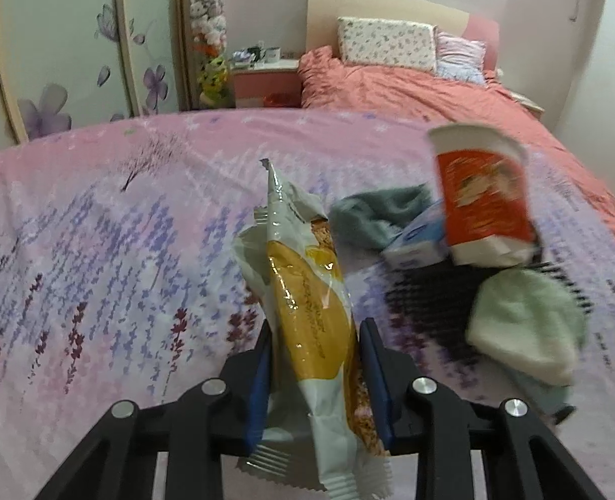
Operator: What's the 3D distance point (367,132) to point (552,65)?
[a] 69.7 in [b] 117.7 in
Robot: [b]
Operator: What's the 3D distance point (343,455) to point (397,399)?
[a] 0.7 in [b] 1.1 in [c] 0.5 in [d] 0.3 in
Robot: [b]
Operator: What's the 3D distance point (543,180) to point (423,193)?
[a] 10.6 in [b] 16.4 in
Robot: [a]
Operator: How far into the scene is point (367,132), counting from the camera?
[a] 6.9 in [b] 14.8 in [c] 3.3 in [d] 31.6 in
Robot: [b]
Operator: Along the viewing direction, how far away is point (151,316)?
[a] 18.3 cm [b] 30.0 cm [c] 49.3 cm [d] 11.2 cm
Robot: [a]
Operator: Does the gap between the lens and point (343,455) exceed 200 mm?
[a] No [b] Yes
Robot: [a]
